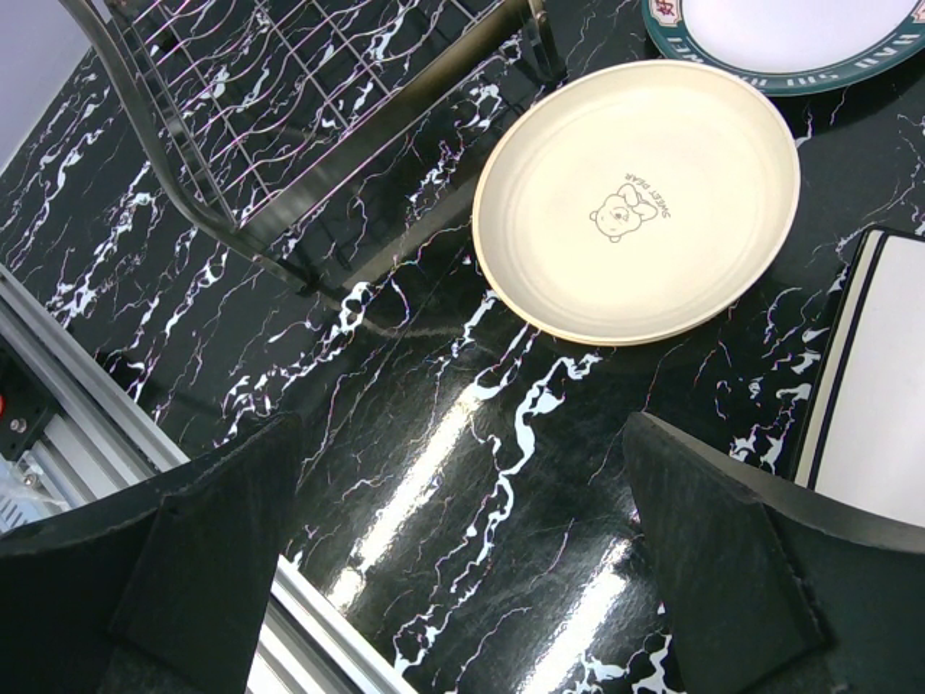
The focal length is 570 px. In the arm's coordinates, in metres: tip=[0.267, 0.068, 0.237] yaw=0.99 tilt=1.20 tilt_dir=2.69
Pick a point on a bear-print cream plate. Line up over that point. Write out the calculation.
Bear-print cream plate: pixel (636, 203)
Where the gripper would land: (580, 487)
Gap right in the picture ≈ 0.053 m
Gap up in the picture ≈ 0.180 m
Picture right, in the arm's axes = (cos(yaw), sin(yaw)) = (cos(0.99), sin(0.99)) = (0.549, 0.836)
Picture up, in the arm's axes = (-sin(yaw), cos(yaw)) = (-0.836, 0.549)
Move = gap right × picture right + gap up × picture up = 0.053 × (0.549, 0.836) + 0.180 × (-0.836, 0.549) = (-0.121, 0.143) m
Goal = tip + move = (0.267, 0.068) + (-0.121, 0.143) = (0.146, 0.211) m
Distance to move = √((-0.121)² + 0.143²) = 0.187 m
Already lined up (within 0.02 m)? 0.187 ≥ 0.02, so no
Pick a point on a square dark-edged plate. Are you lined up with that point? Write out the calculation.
Square dark-edged plate: pixel (873, 378)
Where the gripper would land: (580, 487)
Gap right in the picture ≈ 0.160 m
Gap up in the picture ≈ 0.048 m
Picture right, in the arm's axes = (cos(yaw), sin(yaw)) = (cos(0.99), sin(0.99)) = (0.549, 0.836)
Picture up, in the arm's axes = (-sin(yaw), cos(yaw)) = (-0.836, 0.549)
Move = gap right × picture right + gap up × picture up = 0.160 × (0.549, 0.836) + 0.048 × (-0.836, 0.549) = (0.048, 0.160) m
Goal = tip + move = (0.267, 0.068) + (0.048, 0.160) = (0.315, 0.228) m
Distance to move = √(0.048² + 0.160²) = 0.167 m
Lined up (within 0.02 m)? 0.167 ≥ 0.02, so no
